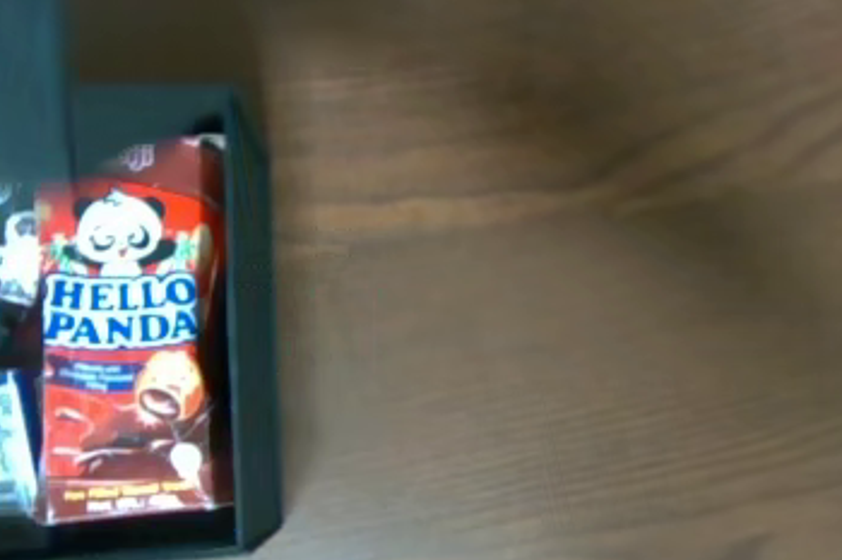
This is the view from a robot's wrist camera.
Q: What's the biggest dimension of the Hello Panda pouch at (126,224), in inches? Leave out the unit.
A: 5.6
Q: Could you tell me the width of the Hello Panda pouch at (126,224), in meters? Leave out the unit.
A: 0.059
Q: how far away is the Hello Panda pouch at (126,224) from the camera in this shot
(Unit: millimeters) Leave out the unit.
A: 303
